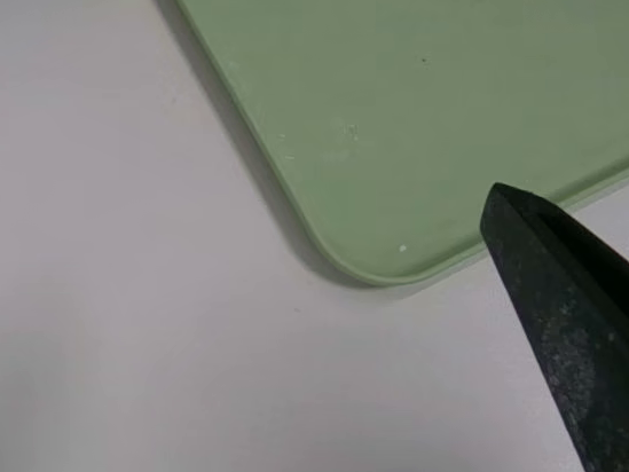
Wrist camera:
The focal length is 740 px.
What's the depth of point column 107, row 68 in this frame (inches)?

Maybe 13 in.

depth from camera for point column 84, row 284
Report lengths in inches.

About 11 in from the camera.

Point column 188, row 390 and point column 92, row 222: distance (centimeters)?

The distance is about 8 cm.

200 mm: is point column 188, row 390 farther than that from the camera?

yes

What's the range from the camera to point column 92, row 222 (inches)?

It's about 12 in away.

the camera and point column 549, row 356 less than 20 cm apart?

yes

